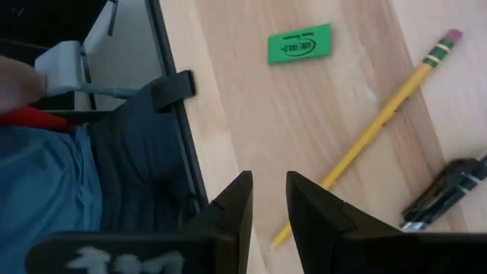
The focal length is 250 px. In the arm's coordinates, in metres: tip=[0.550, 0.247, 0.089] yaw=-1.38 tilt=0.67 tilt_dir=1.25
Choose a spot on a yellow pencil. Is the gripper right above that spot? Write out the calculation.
Yellow pencil: pixel (380, 122)
Spot straight below the gripper: (322, 159)
Gap right in the picture ≈ 0.037 m
Gap up in the picture ≈ 0.027 m
Picture right, in the arm's axes = (cos(yaw), sin(yaw)) = (cos(-1.38), sin(-1.38)) = (0.190, -0.982)
Picture up, in the arm's axes = (-sin(yaw), cos(yaw)) = (0.982, 0.190)
Move = gap right × picture right + gap up × picture up = 0.037 × (0.190, -0.982) + 0.027 × (0.982, 0.190) = (0.034, -0.031) m
Goal = tip + move = (0.550, 0.247) + (0.034, -0.031) = (0.584, 0.216) m
Length of the move = √(0.034² + (-0.031)²) = 0.046 m
Lined up (within 0.02 m)? 0.046 ≥ 0.02, so no
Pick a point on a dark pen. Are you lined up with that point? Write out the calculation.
Dark pen: pixel (445, 194)
Spot straight below the gripper: (322, 159)
Gap right in the picture ≈ 0.069 m
Gap up in the picture ≈ -0.013 m
Picture right, in the arm's axes = (cos(yaw), sin(yaw)) = (cos(-1.38), sin(-1.38)) = (0.190, -0.982)
Picture up, in the arm's axes = (-sin(yaw), cos(yaw)) = (0.982, 0.190)
Move = gap right × picture right + gap up × picture up = 0.069 × (0.190, -0.982) + (-0.013) × (0.982, 0.190) = (0.000, -0.070) m
Goal = tip + move = (0.550, 0.247) + (0.000, -0.070) = (0.550, 0.177) m
Length of the move = √(0.000² + (-0.070)²) = 0.070 m
Lined up (within 0.02 m)? 0.070 ≥ 0.02, so no
